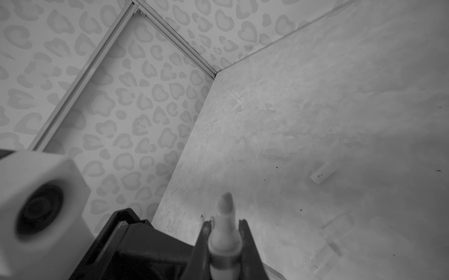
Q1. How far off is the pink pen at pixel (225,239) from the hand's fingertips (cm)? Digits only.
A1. 3.2

